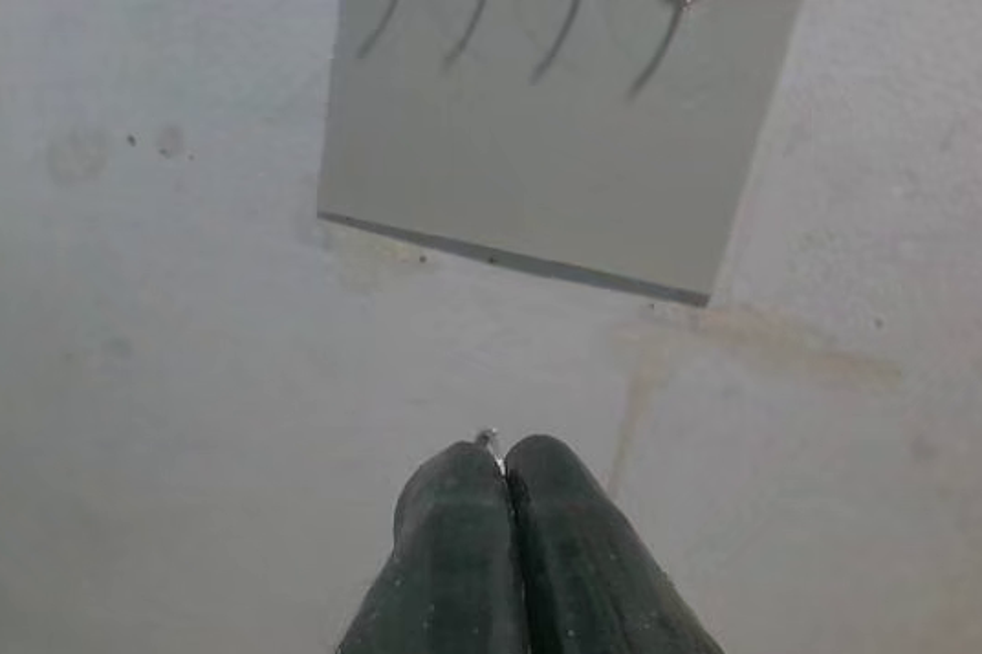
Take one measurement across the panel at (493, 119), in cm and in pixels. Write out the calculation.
True size: about 29.2 cm
Endpoints: (328, 98), (753, 153)
Size in pixels = sqrt((753 - 328)^2 + (153 - 98)^2) = 429 px
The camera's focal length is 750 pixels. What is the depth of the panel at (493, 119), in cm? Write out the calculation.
Distance from the camera = focal length * true size / size in pixels = 750 * 29.2 / 429 = 51.0 cm
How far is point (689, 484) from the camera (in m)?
0.520
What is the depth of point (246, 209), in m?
0.594
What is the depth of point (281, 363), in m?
0.622
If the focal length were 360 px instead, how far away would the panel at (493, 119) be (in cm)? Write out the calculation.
Distance from the camera = focal length * true size / size in pixels = 360 * 29.2 / 429 = 24.5 cm
